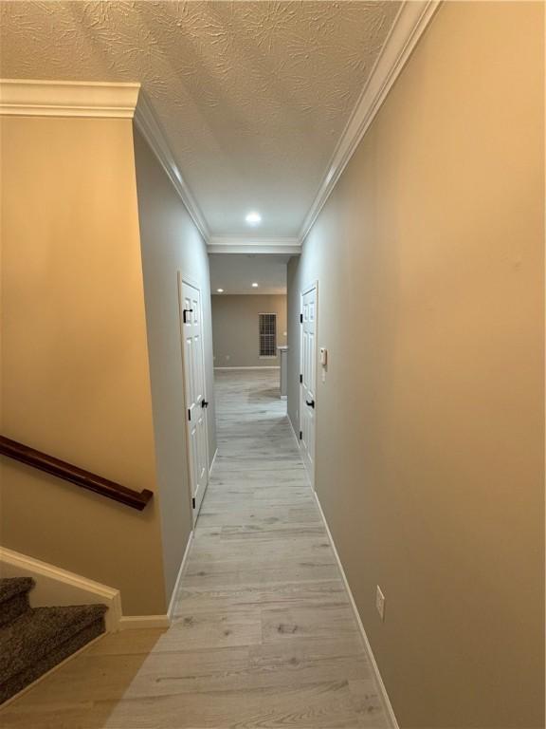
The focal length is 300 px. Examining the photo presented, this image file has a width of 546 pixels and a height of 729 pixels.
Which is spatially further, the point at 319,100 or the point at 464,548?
the point at 319,100

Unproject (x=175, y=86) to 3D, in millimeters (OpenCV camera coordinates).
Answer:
(-412, -1176, 1259)

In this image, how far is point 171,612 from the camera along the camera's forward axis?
5.70ft

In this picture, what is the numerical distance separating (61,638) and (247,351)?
356 inches

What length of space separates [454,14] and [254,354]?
9.69m

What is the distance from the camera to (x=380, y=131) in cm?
127

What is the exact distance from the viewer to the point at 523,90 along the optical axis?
60cm

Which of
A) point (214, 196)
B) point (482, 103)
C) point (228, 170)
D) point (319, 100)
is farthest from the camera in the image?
point (214, 196)

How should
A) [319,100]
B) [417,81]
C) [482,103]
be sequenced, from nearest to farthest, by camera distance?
1. [482,103]
2. [417,81]
3. [319,100]

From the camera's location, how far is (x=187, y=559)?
2.14 m

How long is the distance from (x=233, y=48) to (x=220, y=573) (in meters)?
2.76

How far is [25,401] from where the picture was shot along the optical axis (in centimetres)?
145

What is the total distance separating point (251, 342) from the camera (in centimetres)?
1034

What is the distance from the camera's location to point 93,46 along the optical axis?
108 cm

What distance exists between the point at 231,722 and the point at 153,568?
0.73 metres

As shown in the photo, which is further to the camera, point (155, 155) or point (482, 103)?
point (155, 155)

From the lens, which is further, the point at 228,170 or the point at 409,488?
the point at 228,170

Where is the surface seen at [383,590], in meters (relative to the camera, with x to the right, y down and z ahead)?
(0.49, 1.01, 1.33)

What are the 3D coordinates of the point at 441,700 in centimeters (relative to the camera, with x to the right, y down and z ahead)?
(52, 104, 92)

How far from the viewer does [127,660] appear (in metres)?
1.52

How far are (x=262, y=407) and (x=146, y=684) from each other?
4.62m

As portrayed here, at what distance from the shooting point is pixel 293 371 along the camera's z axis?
4.51 meters

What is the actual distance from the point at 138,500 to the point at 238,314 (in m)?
9.02
